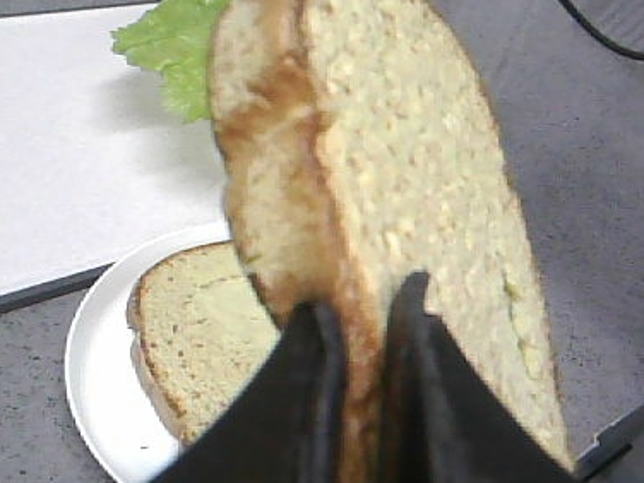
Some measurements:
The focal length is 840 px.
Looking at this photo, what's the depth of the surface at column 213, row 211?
~502 mm

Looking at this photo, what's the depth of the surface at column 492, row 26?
~780 mm

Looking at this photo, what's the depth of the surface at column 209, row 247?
~460 mm

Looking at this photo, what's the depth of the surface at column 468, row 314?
~150 mm

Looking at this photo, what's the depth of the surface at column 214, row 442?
~84 mm

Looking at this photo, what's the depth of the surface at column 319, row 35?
~127 mm

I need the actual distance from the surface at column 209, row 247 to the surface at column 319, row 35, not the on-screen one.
~340 mm

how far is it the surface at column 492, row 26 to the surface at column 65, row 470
~570 mm

